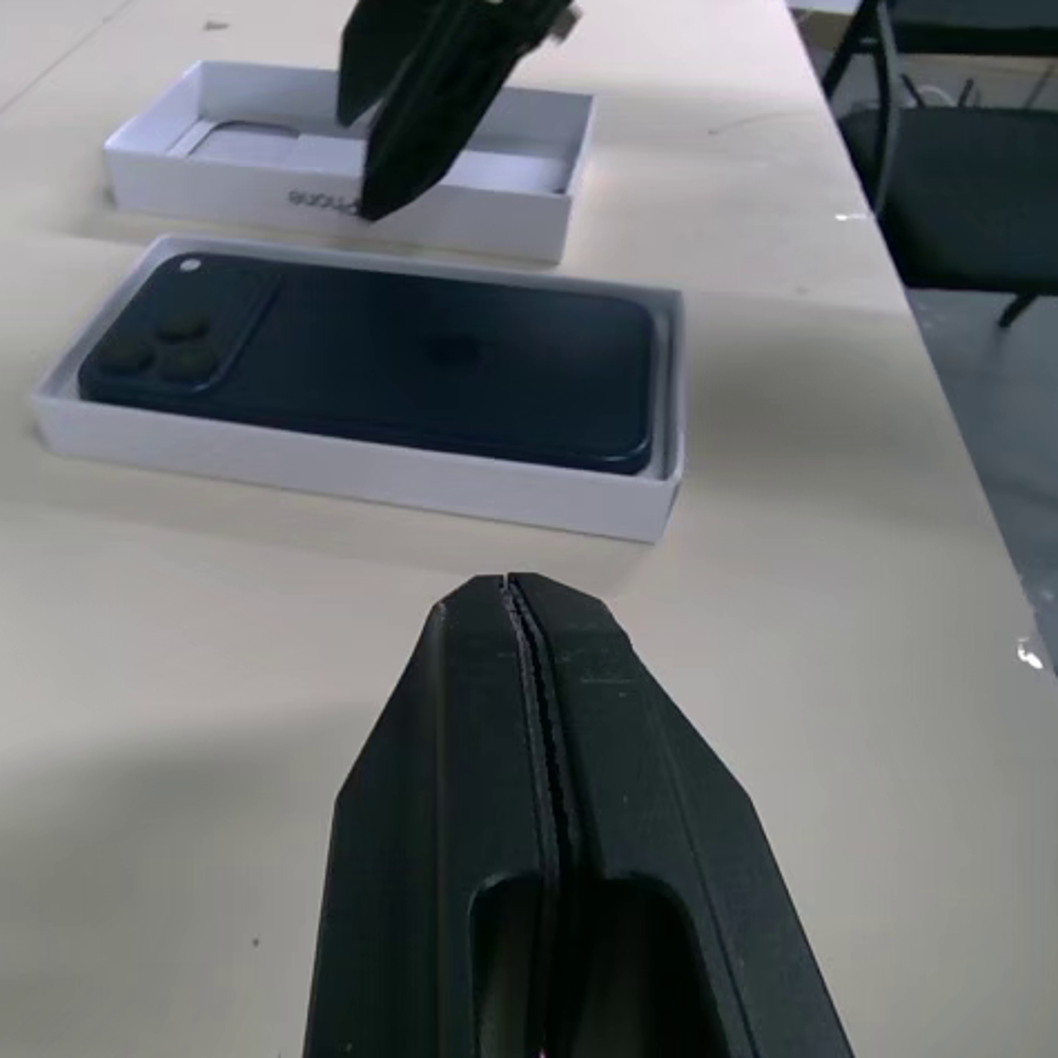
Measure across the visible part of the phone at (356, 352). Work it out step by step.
Actual size: about 14.6 cm
Edges: (114, 322), (655, 389)
Apparent size = sqrt((655 - 114)^2 + (389 - 322)^2) = 545 px
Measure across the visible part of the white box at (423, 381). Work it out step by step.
Actual size: about 16.2 cm
Edges: (84, 331), (683, 420)
Apparent size = sqrt((683 - 84)^2 + (420 - 331)^2) = 606 px
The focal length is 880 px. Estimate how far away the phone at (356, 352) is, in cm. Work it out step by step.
Depth = focal length * actual size / apparent size = 880 * 14.6 / 545 = 23.6 cm
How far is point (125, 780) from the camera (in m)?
0.16
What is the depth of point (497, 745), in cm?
6.7
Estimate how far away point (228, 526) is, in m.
0.21
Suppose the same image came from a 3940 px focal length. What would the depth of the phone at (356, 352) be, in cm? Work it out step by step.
Depth = focal length * actual size / apparent size = 3940 * 14.6 / 545 = 105.5 cm
